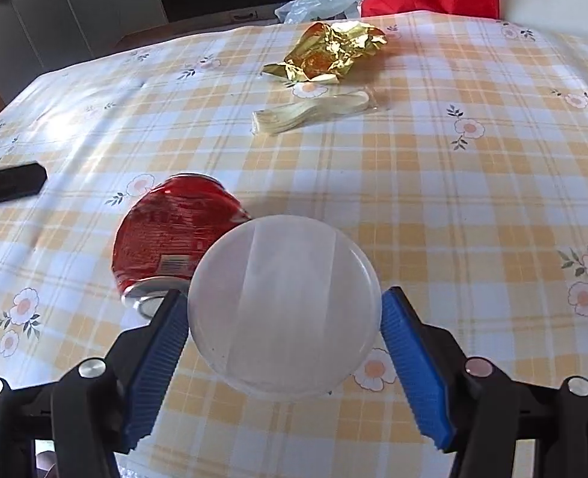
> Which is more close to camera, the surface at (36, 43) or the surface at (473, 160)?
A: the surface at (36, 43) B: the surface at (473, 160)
B
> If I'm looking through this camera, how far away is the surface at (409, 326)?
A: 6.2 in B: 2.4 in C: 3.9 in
C
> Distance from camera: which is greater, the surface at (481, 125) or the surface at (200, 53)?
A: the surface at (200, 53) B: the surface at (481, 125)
A
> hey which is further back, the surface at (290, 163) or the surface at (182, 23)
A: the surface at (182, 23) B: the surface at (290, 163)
A
